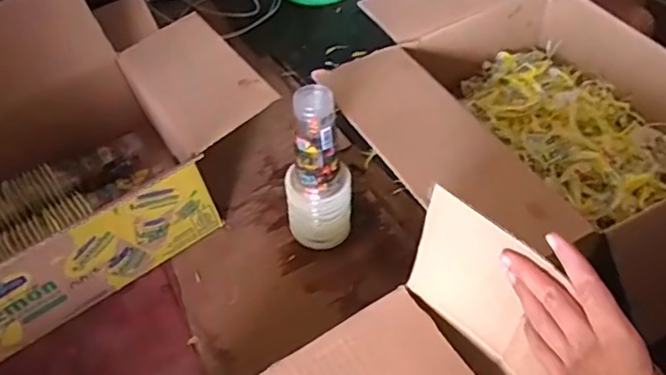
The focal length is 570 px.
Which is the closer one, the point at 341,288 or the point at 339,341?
the point at 339,341

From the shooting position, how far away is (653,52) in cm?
65.5

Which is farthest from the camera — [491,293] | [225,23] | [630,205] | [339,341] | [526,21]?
[225,23]

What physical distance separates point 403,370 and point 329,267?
231 mm

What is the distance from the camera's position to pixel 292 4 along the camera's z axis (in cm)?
102.6

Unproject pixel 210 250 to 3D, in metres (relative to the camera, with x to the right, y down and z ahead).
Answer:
(-0.152, 0.078, 0.700)

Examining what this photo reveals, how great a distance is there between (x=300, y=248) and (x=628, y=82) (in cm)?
46.0

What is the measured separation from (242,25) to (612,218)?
69.1cm

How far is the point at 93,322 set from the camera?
66.5 cm

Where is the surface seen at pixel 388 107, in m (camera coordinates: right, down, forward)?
(0.059, -0.085, 0.607)

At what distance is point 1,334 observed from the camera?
2.003 ft

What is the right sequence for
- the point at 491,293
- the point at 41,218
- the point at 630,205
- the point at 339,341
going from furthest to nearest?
1. the point at 41,218
2. the point at 630,205
3. the point at 339,341
4. the point at 491,293

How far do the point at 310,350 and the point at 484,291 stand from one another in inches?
5.95

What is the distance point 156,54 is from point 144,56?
0.01m

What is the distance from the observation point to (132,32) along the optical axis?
815 millimetres

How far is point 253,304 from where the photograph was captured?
645 millimetres

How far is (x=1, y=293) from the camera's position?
0.59 meters

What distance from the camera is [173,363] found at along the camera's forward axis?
61.5 cm

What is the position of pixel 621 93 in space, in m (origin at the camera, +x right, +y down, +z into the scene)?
(0.366, -0.120, 0.719)

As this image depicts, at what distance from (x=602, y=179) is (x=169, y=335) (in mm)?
517

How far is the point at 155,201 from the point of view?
632 mm

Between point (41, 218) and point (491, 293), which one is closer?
point (491, 293)
